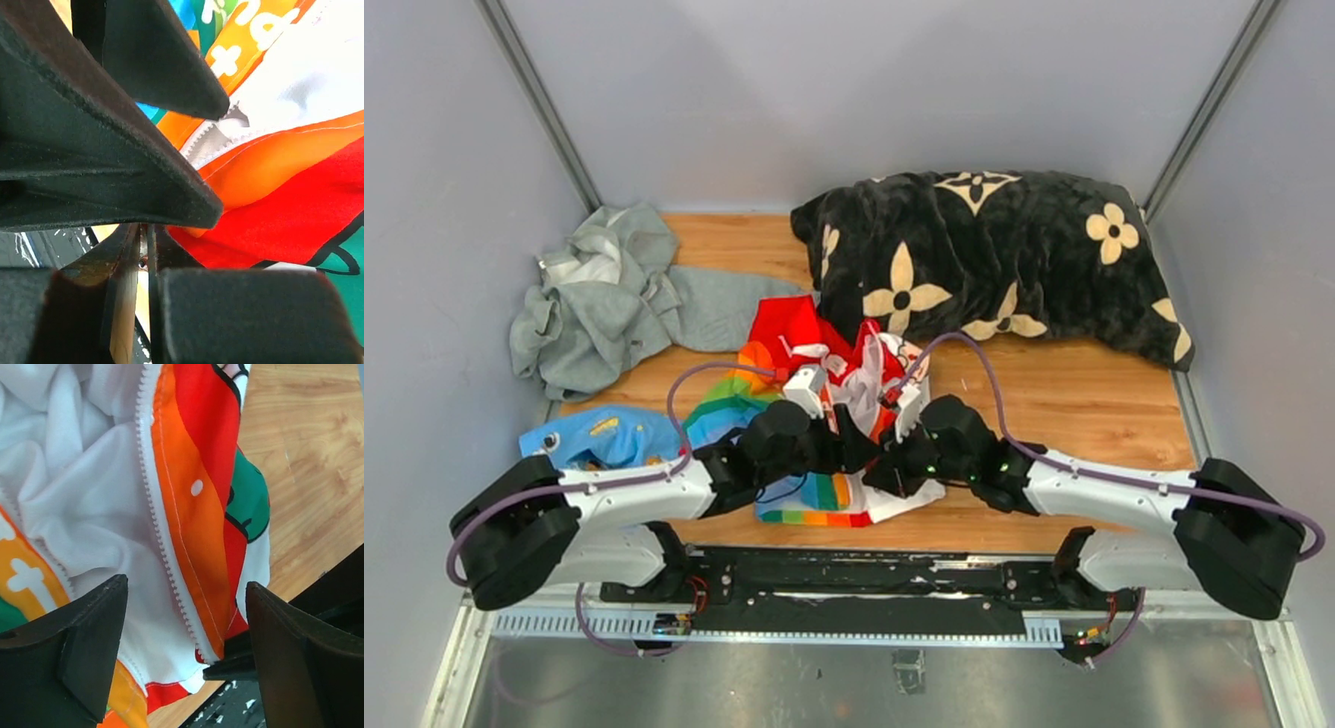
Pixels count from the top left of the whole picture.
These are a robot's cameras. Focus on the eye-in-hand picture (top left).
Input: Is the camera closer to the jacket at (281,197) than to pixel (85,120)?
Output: nope
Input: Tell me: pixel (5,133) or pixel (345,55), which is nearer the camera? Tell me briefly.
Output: Pixel (5,133), it seems.
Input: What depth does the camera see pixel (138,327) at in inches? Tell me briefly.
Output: It's 8.9 inches away.
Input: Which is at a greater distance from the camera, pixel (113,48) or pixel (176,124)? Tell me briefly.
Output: Farther: pixel (176,124)
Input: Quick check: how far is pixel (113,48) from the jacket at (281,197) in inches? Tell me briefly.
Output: Around 4.4 inches, point to point.
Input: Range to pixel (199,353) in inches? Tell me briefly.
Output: I'd estimate 1.1 inches.
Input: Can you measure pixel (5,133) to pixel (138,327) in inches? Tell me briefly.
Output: ~7.7 inches
